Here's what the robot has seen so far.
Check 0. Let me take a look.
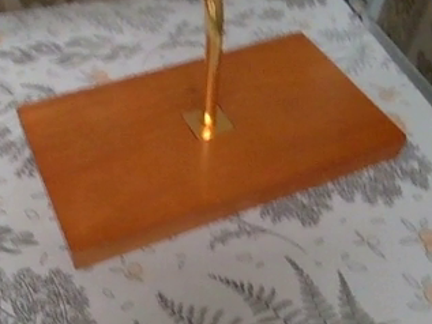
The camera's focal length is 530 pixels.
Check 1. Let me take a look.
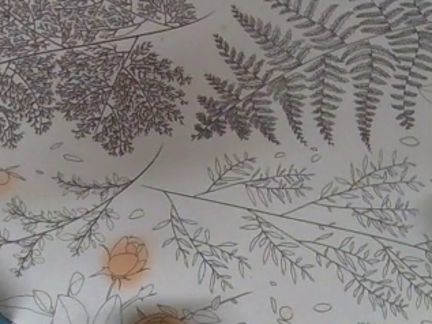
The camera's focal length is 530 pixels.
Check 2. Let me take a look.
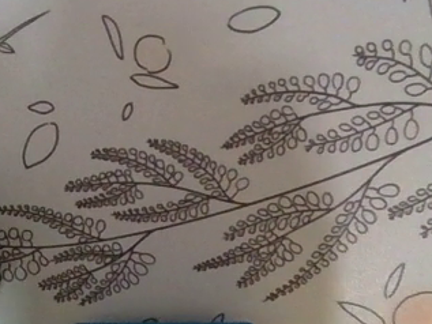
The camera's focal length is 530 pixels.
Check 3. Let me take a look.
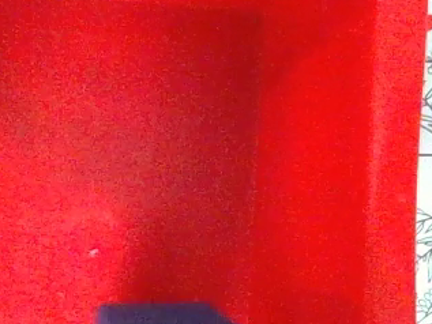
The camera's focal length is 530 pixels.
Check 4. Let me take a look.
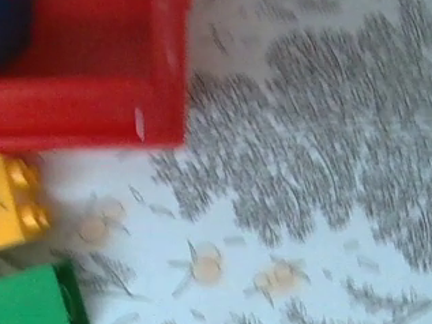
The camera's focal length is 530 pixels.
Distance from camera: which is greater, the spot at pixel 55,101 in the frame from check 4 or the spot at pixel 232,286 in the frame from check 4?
Comparing how far the spot at pixel 55,101 in the frame from check 4 and the spot at pixel 232,286 in the frame from check 4 are from the camera, the farther is the spot at pixel 232,286 in the frame from check 4.

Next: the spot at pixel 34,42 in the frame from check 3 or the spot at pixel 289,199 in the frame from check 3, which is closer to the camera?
The spot at pixel 34,42 in the frame from check 3 and the spot at pixel 289,199 in the frame from check 3 differ in depth, and the closer of them is the spot at pixel 289,199 in the frame from check 3.

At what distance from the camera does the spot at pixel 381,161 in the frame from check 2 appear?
From the look of it, the spot at pixel 381,161 in the frame from check 2 is 9.3 cm from the camera.

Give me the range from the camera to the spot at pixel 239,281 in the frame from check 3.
The spot at pixel 239,281 in the frame from check 3 is at a depth of 16.2 cm.

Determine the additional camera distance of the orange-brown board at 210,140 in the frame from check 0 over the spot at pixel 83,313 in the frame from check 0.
The depth of the orange-brown board at 210,140 in the frame from check 0 minus the depth of the spot at pixel 83,313 in the frame from check 0 comes out to 6.7 cm.

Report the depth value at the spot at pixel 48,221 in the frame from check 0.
Relative to the camera, the spot at pixel 48,221 in the frame from check 0 sits at a depth of 29.2 cm.

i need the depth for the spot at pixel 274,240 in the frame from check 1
Looking through the camera, the spot at pixel 274,240 in the frame from check 1 is about 24.1 cm away.

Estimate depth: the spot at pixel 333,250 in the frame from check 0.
The spot at pixel 333,250 in the frame from check 0 appears at a camera distance of 29.5 cm.

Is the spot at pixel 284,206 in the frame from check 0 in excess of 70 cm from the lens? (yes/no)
no

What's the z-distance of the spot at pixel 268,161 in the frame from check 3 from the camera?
The scene depth at the spot at pixel 268,161 in the frame from check 3 is 15.7 cm.

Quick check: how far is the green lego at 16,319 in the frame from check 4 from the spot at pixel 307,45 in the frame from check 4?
A straight line from the green lego at 16,319 in the frame from check 4 to the spot at pixel 307,45 in the frame from check 4 would be 15.2 cm long.

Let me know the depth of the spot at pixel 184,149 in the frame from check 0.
The spot at pixel 184,149 in the frame from check 0 is at a depth of 31.6 cm.

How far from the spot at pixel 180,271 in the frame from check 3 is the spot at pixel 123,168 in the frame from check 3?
Going straight from the spot at pixel 123,168 in the frame from check 3 to the spot at pixel 180,271 in the frame from check 3 covers 3.6 cm.

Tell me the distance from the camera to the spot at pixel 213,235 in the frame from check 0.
The spot at pixel 213,235 in the frame from check 0 sits 29.6 cm from the camera.

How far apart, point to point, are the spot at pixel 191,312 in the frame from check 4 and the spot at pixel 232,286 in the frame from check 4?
The real-world distance between the spot at pixel 191,312 in the frame from check 4 and the spot at pixel 232,286 in the frame from check 4 is approximately 1.9 cm.

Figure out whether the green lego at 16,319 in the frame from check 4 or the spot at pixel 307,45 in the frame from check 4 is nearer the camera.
Of the spot at pixel 307,45 in the frame from check 4 and the green lego at 16,319 in the frame from check 4, the camera is closer to the green lego at 16,319 in the frame from check 4.

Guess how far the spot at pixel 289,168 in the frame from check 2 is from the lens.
The estimated depth of the spot at pixel 289,168 in the frame from check 2 from the camera is 9.1 cm.

